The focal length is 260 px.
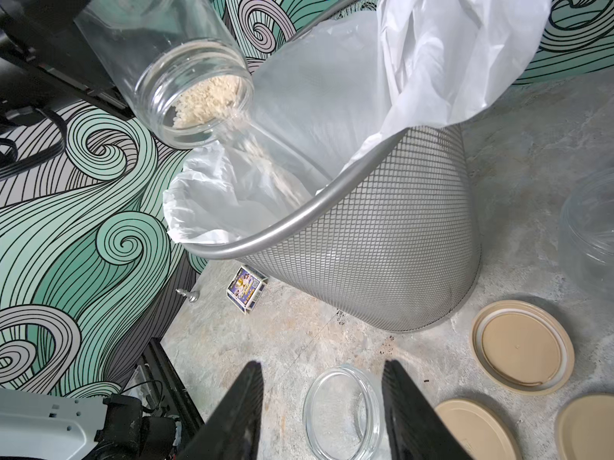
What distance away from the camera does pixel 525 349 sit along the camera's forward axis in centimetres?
25.4

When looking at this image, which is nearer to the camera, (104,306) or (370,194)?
(370,194)

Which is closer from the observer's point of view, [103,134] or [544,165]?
[544,165]

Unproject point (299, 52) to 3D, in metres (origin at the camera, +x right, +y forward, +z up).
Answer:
(-0.008, 0.296, 0.191)

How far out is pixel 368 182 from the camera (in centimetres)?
13.3

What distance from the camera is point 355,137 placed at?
14.01 inches

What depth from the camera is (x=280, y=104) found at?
32.8 cm

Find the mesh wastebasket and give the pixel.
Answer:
(383,259)

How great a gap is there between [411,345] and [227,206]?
276 mm

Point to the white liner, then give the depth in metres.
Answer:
(421, 59), 0.117 metres

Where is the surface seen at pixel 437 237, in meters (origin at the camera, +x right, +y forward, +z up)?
(0.102, 0.197, -0.005)

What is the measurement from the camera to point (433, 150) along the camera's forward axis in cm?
14.7

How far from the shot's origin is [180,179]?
0.261 meters

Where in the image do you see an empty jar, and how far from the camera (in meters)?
(342, 410), 0.340 meters

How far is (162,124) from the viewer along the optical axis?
18.8 cm

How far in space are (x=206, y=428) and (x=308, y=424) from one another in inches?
13.72

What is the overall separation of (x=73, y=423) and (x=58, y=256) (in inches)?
15.02

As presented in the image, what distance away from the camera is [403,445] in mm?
74

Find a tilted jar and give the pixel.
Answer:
(167, 67)

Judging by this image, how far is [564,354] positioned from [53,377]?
97.1 cm

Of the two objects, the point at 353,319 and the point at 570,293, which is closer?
the point at 570,293
